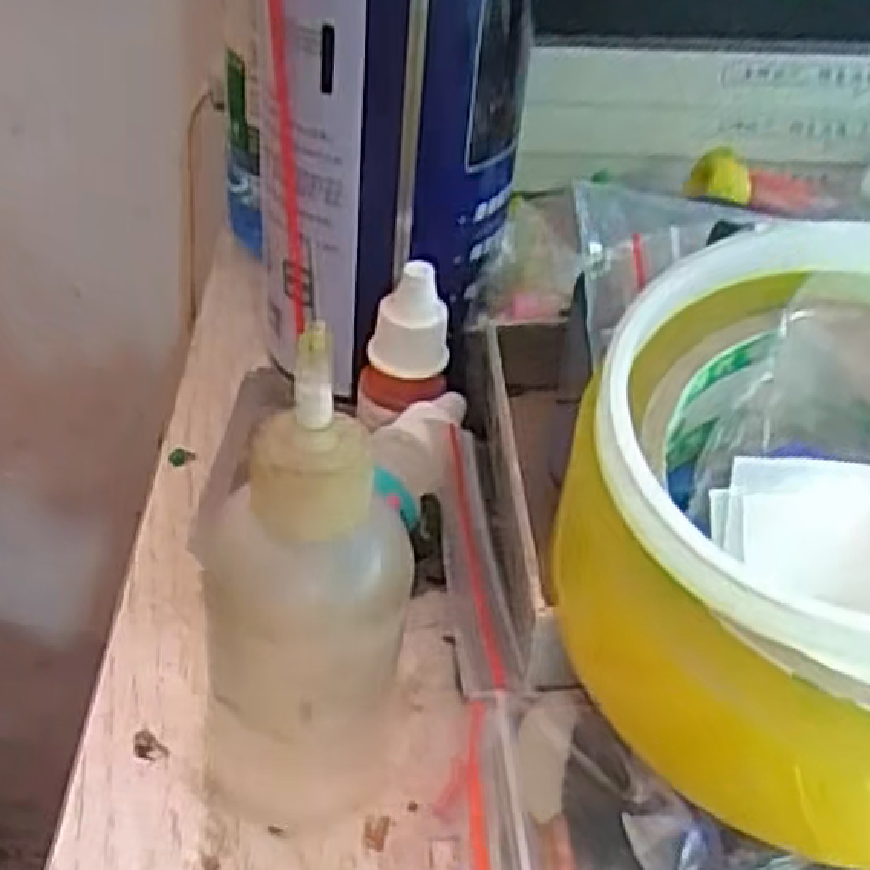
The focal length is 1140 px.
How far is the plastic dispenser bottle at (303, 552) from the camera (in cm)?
19.0
